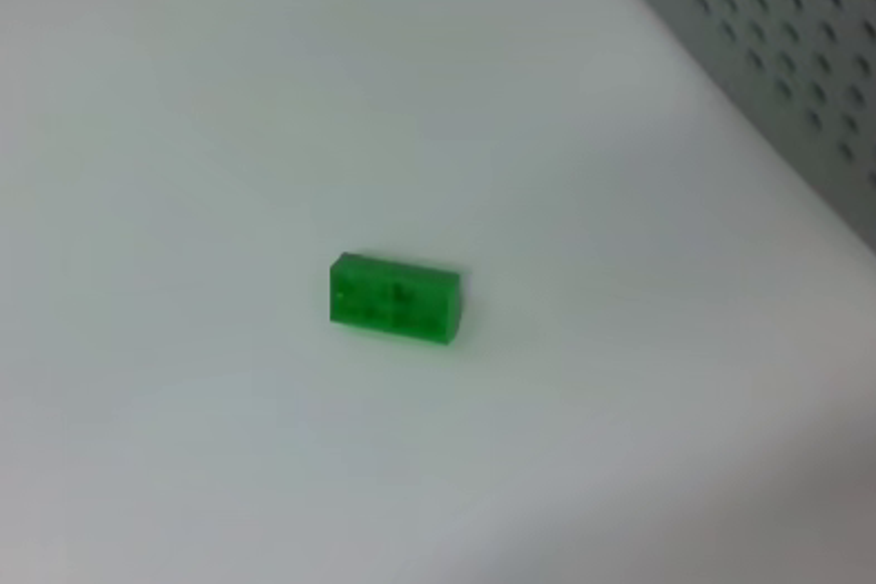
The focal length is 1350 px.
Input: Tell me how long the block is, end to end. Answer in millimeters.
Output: It's 33 mm long.
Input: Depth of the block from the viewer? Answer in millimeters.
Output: Somewhere near 334 mm.
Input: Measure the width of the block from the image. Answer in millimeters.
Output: 18 mm
